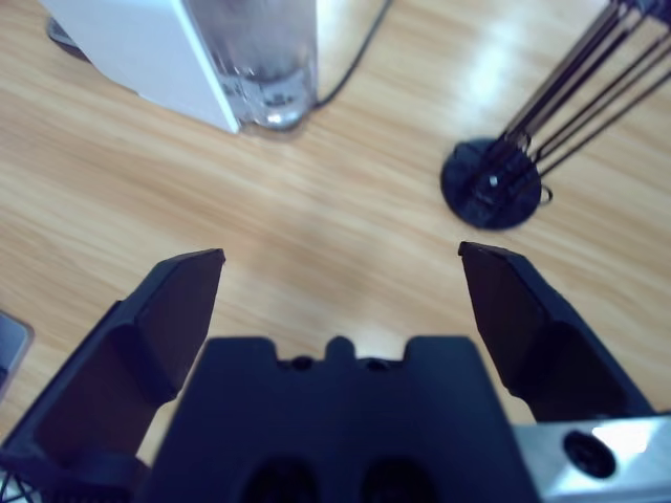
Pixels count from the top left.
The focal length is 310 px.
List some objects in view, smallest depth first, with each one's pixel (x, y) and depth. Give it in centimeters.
1. white coffee machine: [229, 65]; 25.4 cm
2. gray smartphone: [16, 336]; 28.7 cm

